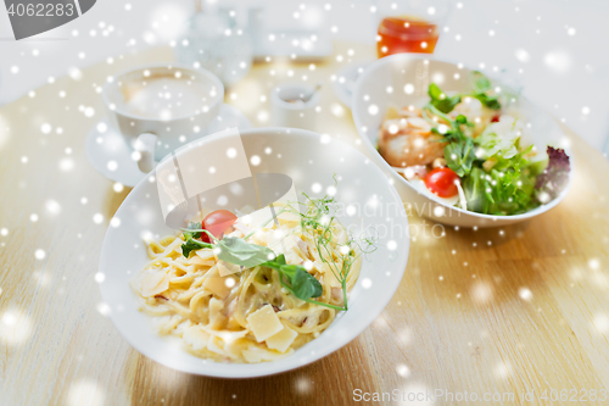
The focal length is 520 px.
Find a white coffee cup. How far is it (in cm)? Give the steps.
Position in the image: (161, 107)
Endpoints: (112, 124), (223, 88)
Apparent span = √((223 - 112)² + (124 - 88)²) = 117 px
Physical span ≈ 11.7 cm
Depth = focal length × physical span / apparent span = 520 × 11.7 / 117 = 52.0 cm
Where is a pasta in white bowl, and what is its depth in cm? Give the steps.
Position in the image: (266, 292)
Endpoints: (112, 318), (404, 216)
Apparent span = √((404 - 112)² + (318 - 216)²) = 309 px
Physical span ≈ 22.3 cm
Depth = focal length × physical span / apparent span = 520 × 22.3 / 309 = 37.5 cm
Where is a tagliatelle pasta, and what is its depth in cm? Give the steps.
Position in the image: (244, 294)
Endpoints: (141, 309), (358, 272)
Apparent span = √((358 - 141)² + (309 - 272)²) = 220 px
Physical span ≈ 15.7 cm
Depth = focal length × physical span / apparent span = 520 × 15.7 / 220 = 37.1 cm
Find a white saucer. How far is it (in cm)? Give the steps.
Position in the image: (121, 154)
Endpoints: (89, 160), (246, 117)
Apparent span = √((246 - 89)² + (160 - 117)²) = 163 px
Physical span ≈ 16.0 cm
Depth = focal length × physical span / apparent span = 520 × 16.0 / 163 = 51.0 cm
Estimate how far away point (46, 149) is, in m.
0.535
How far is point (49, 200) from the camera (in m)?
0.488
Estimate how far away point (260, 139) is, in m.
0.444
